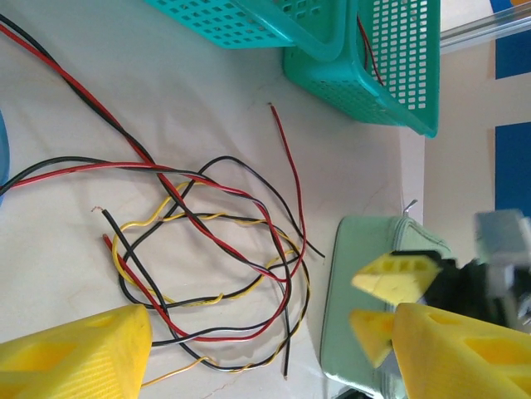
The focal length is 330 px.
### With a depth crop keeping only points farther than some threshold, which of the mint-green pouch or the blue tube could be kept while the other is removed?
the mint-green pouch

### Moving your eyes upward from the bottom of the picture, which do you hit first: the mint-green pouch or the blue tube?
the mint-green pouch

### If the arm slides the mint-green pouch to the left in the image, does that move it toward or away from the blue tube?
toward

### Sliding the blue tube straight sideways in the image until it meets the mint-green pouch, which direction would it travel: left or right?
right

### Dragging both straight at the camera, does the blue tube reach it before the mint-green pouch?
yes

